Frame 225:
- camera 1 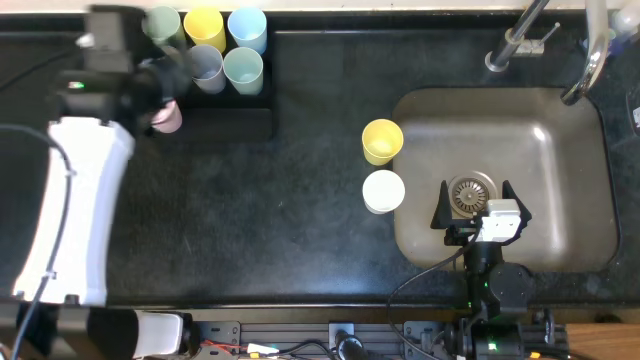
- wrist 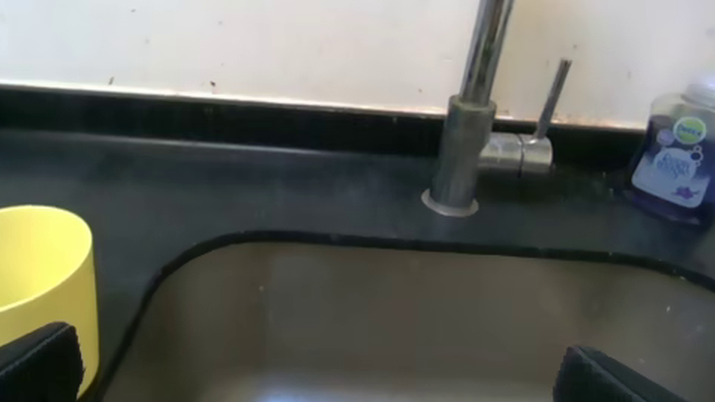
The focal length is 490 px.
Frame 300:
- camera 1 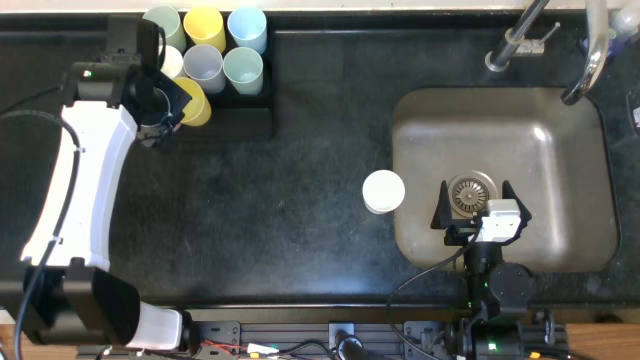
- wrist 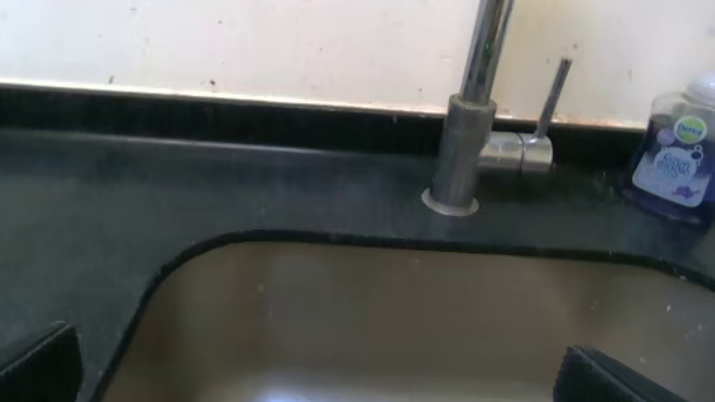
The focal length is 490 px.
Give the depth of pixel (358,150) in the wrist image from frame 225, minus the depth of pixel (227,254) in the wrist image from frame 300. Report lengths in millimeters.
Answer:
134
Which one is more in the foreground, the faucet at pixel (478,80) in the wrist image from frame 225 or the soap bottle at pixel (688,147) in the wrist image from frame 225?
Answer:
faucet
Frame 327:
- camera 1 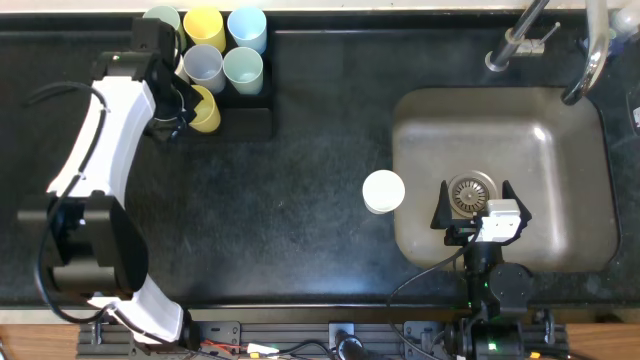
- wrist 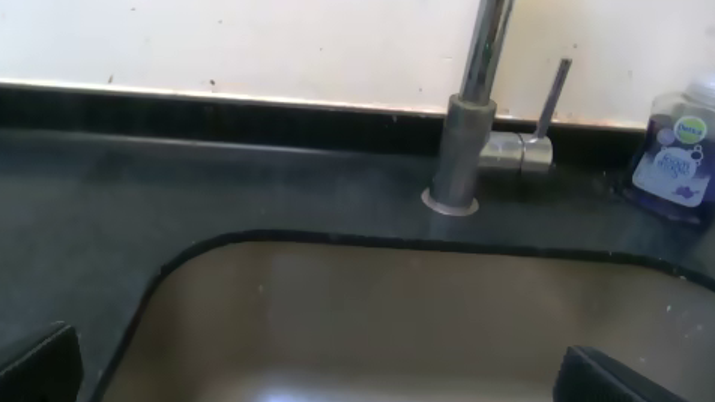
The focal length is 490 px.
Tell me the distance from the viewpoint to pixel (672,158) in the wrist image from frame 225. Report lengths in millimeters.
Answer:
453
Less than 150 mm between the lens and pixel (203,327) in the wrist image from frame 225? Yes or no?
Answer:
No.
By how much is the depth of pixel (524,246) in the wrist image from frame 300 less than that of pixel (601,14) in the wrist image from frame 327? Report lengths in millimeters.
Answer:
74
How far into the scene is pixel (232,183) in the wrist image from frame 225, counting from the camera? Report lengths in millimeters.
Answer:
419
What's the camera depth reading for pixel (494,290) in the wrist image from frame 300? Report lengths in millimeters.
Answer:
406
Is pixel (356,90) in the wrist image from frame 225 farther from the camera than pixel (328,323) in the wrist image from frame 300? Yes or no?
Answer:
Yes.
